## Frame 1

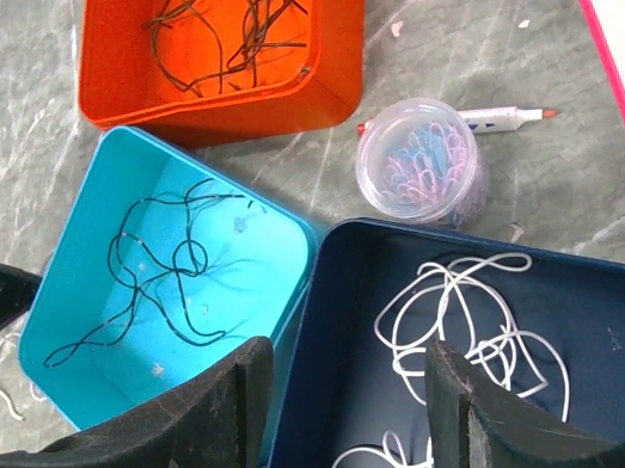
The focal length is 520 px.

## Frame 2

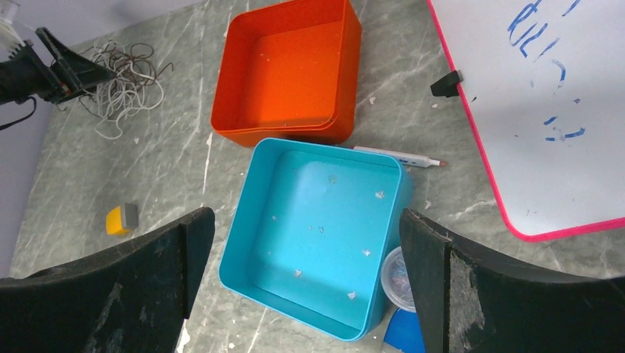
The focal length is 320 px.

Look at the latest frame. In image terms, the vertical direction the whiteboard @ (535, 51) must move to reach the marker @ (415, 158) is down.
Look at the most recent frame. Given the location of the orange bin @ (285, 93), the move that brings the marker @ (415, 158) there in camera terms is 15 cm to the left, 10 cm up and 11 cm forward.
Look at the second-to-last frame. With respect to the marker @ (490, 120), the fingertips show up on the left side of the frame.
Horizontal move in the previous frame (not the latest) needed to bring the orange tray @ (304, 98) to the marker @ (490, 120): right.
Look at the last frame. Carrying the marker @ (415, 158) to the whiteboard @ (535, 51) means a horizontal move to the right in the frame.
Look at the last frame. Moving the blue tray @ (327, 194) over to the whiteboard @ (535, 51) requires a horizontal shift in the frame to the right.
